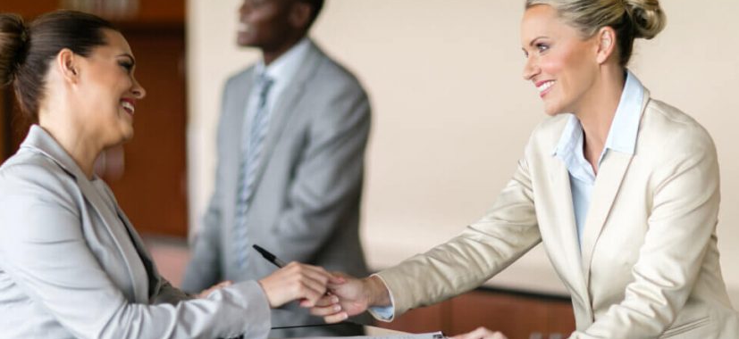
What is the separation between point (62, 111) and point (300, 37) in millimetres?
1950

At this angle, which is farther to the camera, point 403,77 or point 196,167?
point 196,167

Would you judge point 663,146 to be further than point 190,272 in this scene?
No

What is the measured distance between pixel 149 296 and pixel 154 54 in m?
7.10

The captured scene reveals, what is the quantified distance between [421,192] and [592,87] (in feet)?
11.7

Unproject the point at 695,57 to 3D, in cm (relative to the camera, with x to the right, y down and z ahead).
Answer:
(134, -46, 440)

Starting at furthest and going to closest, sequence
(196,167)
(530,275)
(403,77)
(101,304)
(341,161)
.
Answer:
(196,167) → (403,77) → (530,275) → (341,161) → (101,304)

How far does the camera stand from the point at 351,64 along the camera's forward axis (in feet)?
19.9

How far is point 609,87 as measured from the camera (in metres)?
2.20

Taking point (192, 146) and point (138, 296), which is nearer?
point (138, 296)

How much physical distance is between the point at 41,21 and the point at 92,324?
0.65m

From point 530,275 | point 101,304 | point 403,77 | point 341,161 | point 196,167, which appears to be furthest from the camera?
point 196,167

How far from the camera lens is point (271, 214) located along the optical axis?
12.4ft

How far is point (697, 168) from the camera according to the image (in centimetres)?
205

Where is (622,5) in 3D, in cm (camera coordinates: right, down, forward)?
(52, -33, 218)

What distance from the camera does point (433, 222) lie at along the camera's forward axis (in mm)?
5721

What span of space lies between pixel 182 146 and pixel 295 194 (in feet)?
18.7

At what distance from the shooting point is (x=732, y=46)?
4.27m

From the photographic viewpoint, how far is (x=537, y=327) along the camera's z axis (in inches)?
172

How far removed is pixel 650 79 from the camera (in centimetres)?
455

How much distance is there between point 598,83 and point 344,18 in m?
3.99

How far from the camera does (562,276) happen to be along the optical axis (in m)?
2.29

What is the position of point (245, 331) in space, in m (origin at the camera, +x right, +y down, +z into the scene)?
(-0.23, 0.30, 1.99)
